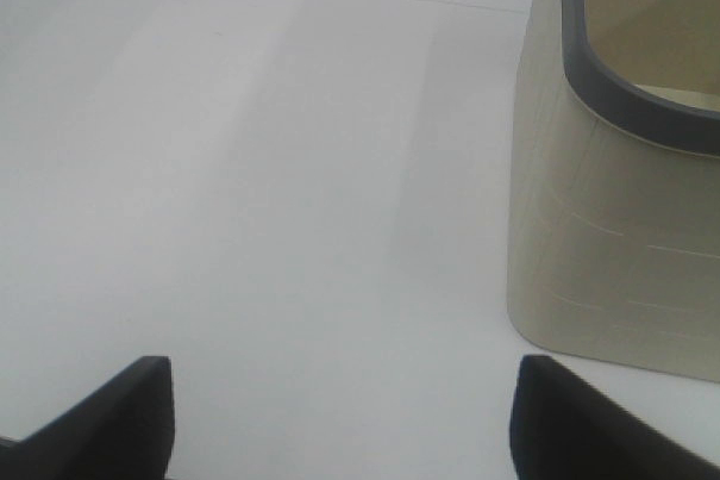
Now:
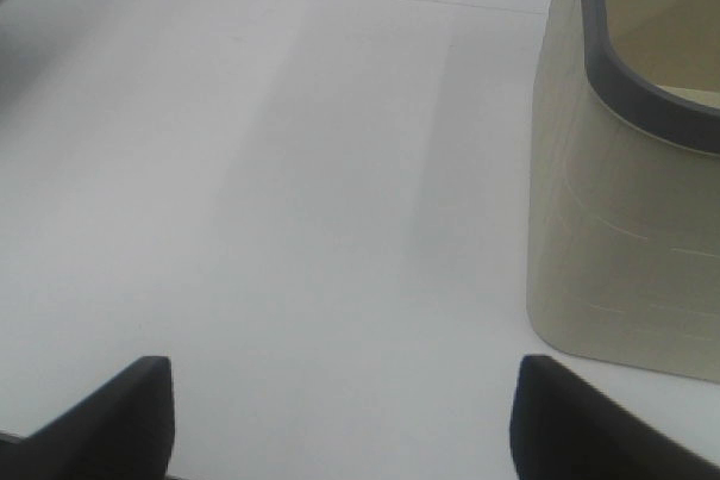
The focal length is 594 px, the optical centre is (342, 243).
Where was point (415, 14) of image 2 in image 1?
[399, 13]
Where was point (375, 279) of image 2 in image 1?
[357, 277]
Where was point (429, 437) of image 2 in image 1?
[410, 434]
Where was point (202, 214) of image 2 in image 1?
[184, 212]
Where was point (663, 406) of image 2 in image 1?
[641, 402]
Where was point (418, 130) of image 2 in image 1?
[401, 128]
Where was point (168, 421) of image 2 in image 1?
on the gripper
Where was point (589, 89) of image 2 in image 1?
[569, 88]
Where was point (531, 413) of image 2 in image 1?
on the gripper
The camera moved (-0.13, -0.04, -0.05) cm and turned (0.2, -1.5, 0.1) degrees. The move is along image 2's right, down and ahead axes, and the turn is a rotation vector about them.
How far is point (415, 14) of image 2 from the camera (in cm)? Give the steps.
Match in image 1: (399, 13)
Lens distortion: small
Without the rotation = (399, 13) rotated by (-0.2, 1.5, -0.1) degrees = (414, 15)
Parallax in x = 414 - 415 = -1 px, too small to triangulate
Depth ≈ 64.3 cm
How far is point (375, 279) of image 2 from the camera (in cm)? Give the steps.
Match in image 1: (357, 277)
Lens distortion: small
Without the rotation = (357, 277) rotated by (-0.2, 1.5, -0.1) degrees = (373, 279)
Parallax in x = 373 - 375 = -2 px, too small to triangulate
Depth ≈ 42.6 cm
